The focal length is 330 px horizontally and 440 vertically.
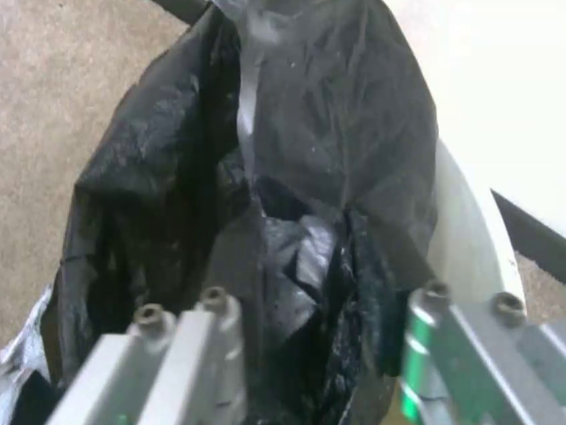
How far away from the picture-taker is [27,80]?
1.750 ft

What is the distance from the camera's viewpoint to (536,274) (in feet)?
1.72

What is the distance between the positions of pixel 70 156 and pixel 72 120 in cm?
5.3

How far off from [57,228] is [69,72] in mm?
219

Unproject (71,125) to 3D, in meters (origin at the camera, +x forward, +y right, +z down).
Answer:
(0.513, -0.339, -0.104)

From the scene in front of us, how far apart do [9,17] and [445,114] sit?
0.75 m

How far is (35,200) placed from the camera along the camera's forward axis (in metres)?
0.47

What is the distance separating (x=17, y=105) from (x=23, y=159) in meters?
0.08

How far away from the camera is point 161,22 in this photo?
2.004 ft

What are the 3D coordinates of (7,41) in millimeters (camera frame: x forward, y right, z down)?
(555, -478, -221)

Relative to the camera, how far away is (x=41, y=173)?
0.48 m

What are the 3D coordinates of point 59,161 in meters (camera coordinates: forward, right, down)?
(0.491, -0.343, -0.058)

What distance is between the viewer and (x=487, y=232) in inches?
8.48

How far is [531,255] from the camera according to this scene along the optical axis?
525 mm

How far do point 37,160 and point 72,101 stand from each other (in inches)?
3.61

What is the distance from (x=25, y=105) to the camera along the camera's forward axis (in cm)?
51.6

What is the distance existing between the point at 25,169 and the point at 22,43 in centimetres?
19.9

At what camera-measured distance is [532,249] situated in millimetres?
521
